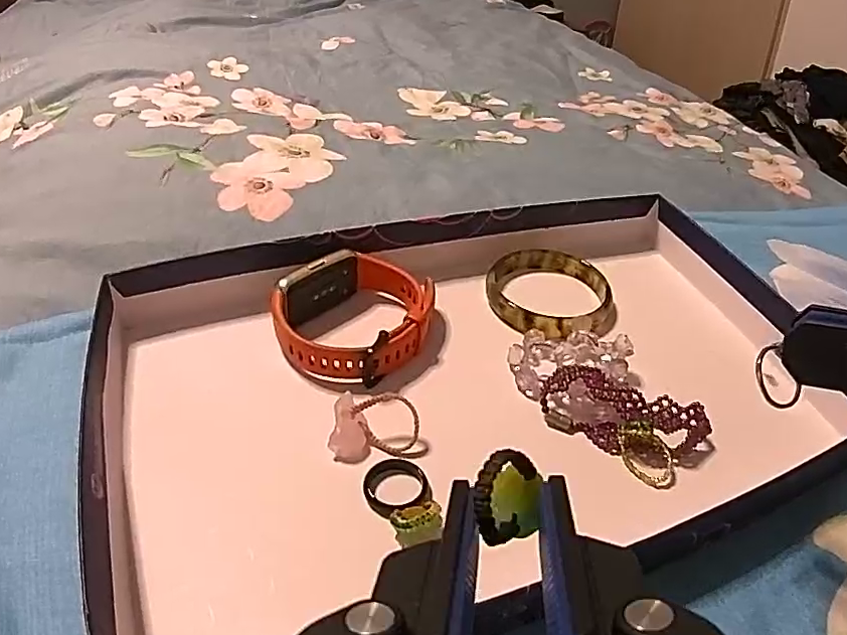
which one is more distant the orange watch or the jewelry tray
The orange watch
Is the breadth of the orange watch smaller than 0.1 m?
Yes
